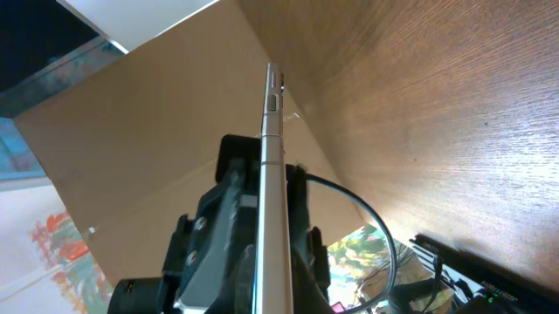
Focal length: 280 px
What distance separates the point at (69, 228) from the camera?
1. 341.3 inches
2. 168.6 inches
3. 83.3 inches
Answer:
3. 83.3 inches
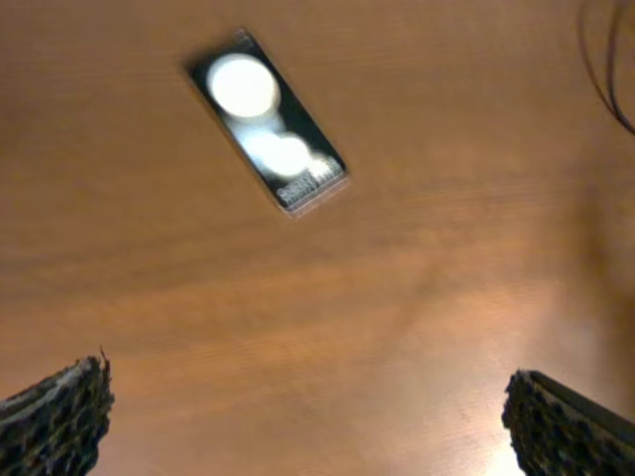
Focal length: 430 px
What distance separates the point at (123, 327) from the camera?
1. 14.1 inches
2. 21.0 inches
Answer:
1. 14.1 inches
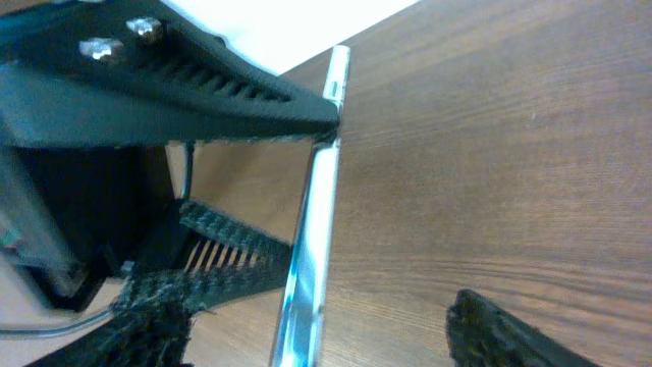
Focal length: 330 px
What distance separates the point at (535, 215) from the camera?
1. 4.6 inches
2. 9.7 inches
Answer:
2. 9.7 inches
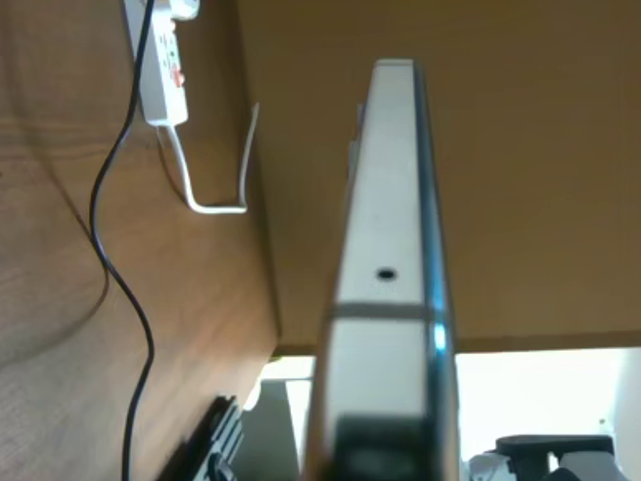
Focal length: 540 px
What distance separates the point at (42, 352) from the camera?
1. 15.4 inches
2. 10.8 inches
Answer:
1. 15.4 inches
